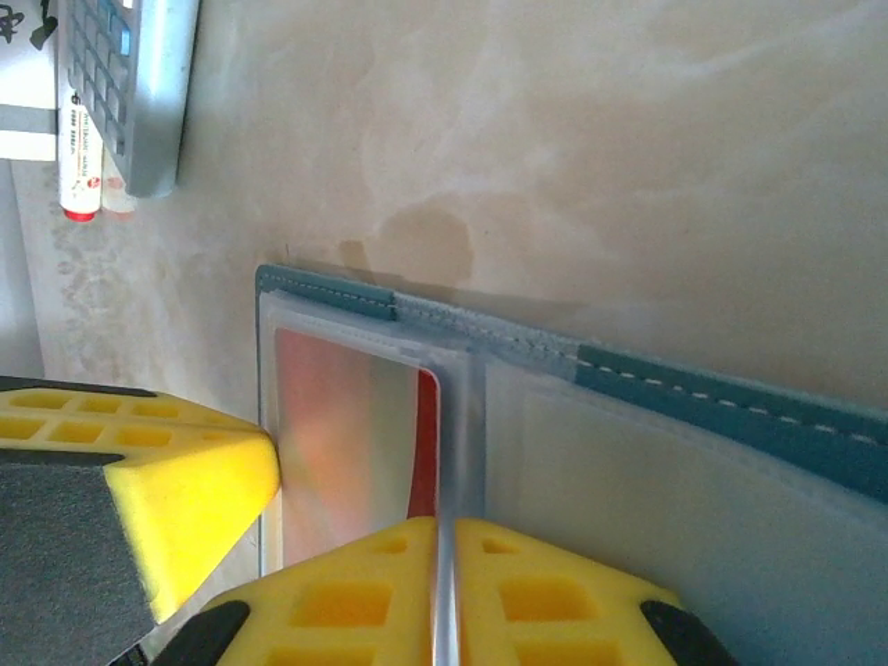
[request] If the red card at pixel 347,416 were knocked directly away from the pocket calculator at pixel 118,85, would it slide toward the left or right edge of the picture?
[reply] right
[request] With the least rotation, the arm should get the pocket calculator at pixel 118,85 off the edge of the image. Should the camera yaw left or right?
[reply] right
